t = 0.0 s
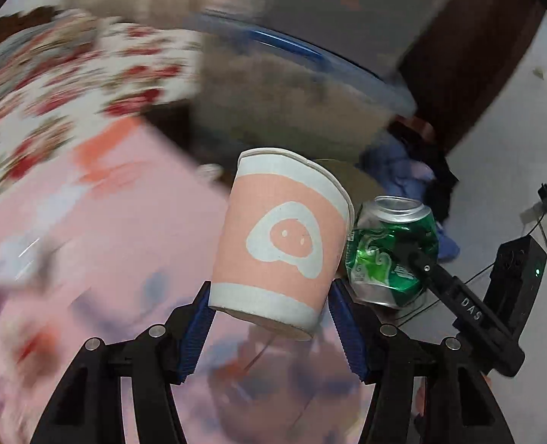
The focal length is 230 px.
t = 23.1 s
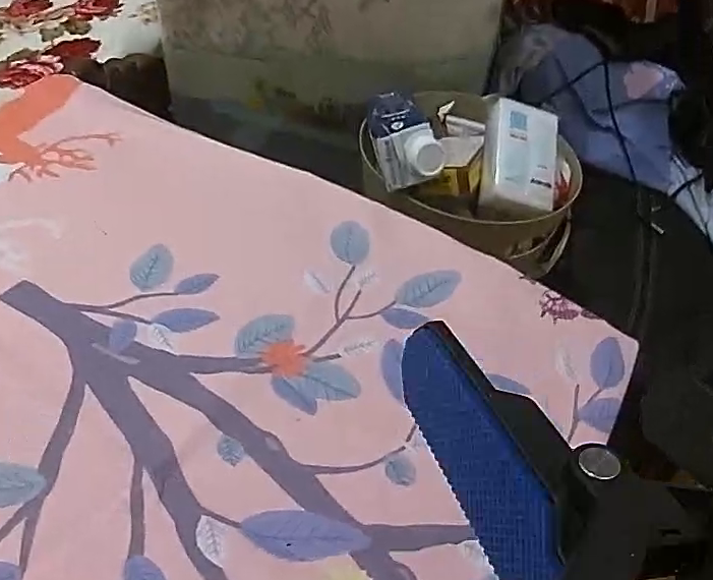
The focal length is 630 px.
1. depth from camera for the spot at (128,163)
471 millimetres.
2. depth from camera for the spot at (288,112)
718 millimetres.
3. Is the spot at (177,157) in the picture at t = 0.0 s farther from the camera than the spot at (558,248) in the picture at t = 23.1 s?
No.
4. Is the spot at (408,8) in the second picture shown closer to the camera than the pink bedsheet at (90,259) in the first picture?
No.
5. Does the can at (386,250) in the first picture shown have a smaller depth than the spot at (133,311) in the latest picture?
Yes.
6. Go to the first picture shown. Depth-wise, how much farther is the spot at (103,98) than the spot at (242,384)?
275 millimetres.
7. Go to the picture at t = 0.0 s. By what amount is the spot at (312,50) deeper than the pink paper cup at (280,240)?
184 millimetres.
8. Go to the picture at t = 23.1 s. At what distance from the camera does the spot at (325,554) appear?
272 millimetres.
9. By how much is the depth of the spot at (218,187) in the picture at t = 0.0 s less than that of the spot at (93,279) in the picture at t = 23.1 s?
79 millimetres.
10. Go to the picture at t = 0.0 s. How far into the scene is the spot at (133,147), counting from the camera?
304 millimetres.
